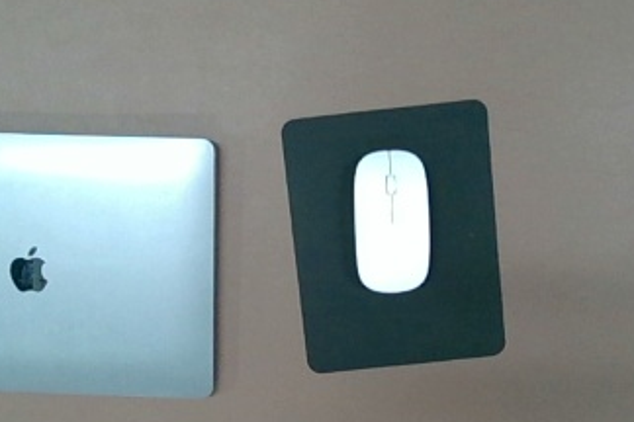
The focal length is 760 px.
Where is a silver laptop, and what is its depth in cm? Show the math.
Position in the image: (20, 262)
Edges: (21, 390), (28, 136)
Apparent size = √((28 − 21)² + (390 − 136)²) = 254 px
Real size ≈ 20.9 cm
Depth = focal length × real size / apparent size = 760 × 20.9 / 254 = 62.5 cm
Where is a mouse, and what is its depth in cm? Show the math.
Position in the image: (390, 182)
Edges: (392, 149), (392, 294)
Apparent size = 294 − 149 = 145 px
Real size ≈ 11.4 cm
Depth = focal length × real size / apparent size = 760 × 11.4 / 145 = 59.8 cm
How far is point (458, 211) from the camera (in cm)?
61.0
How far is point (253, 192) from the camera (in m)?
0.610
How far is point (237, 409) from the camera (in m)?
0.635
